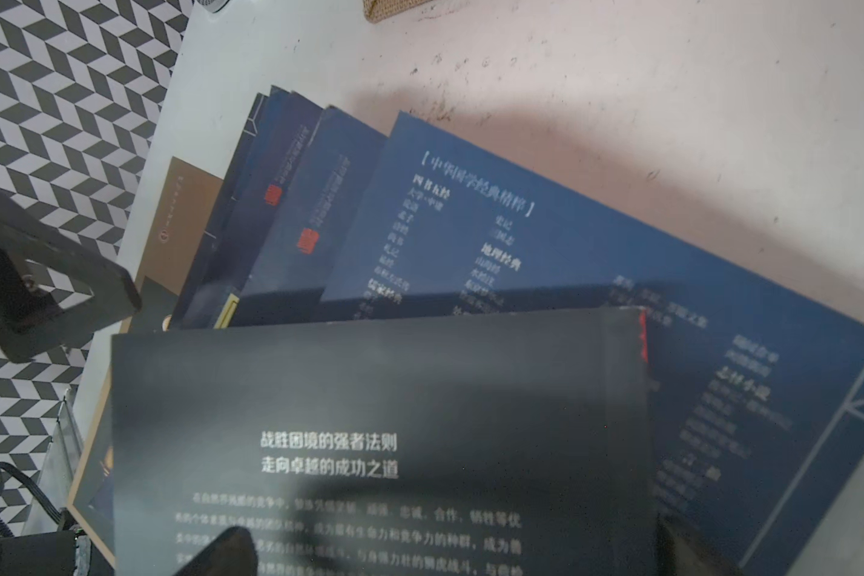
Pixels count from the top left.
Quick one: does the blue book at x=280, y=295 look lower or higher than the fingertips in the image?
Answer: In the image, the blue book at x=280, y=295 appears higher than the fingertips.
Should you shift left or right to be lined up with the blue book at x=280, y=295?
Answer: Left.
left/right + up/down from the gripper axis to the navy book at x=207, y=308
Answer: 88 millimetres to the left and 12 millimetres up should do it.
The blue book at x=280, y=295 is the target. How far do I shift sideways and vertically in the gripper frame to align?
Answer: The sideways and vertical offset from the gripper's axis to the blue book at x=280, y=295 is 44 millimetres to the left and 32 millimetres up.
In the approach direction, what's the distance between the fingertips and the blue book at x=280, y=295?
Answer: Roughly 58 millimetres.
